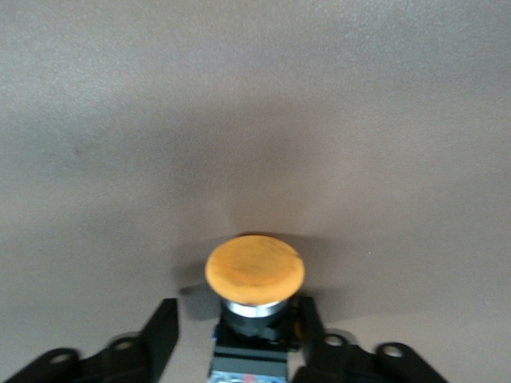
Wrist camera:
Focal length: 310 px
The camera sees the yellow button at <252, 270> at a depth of 0.116 m.
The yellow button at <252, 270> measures 0.038 m across.
